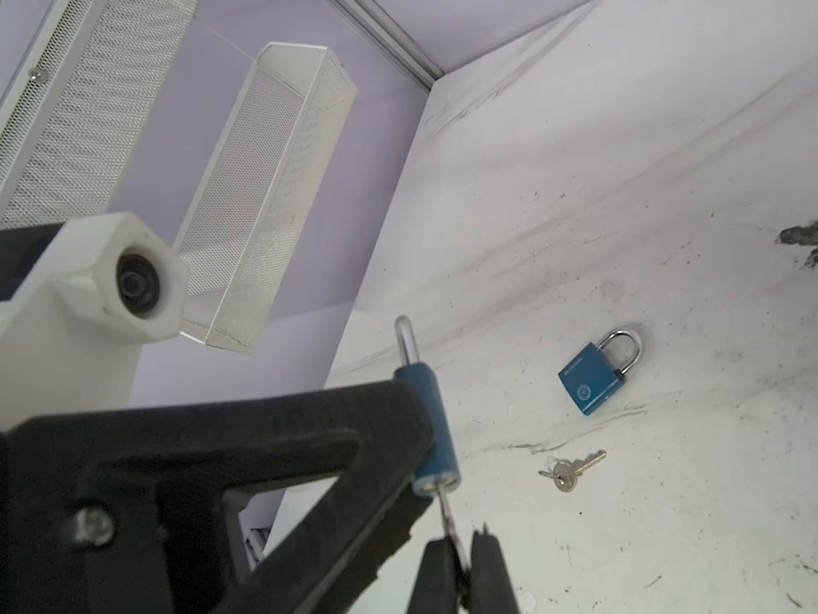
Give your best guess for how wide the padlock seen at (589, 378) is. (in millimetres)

36 mm

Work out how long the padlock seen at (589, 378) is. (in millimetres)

63 mm

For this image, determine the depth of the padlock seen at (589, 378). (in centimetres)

30.5 cm

